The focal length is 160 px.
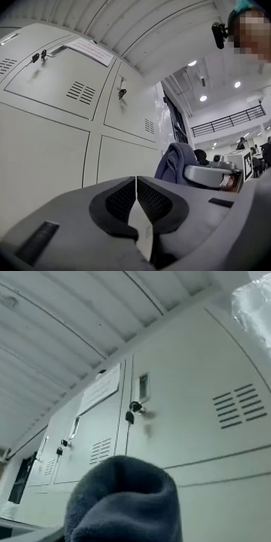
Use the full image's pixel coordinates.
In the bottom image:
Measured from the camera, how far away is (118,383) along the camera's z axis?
51.7 centimetres

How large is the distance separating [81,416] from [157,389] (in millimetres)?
314

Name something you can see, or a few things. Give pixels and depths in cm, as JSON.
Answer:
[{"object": "dark blue cloth", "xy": [126, 495], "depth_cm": 7.8}]

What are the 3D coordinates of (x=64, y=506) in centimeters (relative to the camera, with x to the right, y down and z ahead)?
(-17.0, 25.4, 32.1)

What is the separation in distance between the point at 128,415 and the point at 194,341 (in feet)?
0.785

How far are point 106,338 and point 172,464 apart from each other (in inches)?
65.02

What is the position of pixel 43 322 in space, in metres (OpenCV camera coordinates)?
(-0.866, -0.922, 1.445)

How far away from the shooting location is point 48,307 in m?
1.343

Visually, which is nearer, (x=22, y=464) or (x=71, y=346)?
(x=71, y=346)

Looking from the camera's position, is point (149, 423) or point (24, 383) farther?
point (24, 383)

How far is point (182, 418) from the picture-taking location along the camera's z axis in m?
0.290

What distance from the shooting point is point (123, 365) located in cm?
57.1

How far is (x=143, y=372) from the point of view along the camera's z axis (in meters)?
0.462

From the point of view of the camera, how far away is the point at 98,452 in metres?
0.376

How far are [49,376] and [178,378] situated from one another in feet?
6.723

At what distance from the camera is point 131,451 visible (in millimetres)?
313

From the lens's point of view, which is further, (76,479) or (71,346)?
(71,346)

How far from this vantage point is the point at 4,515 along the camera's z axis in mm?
1014
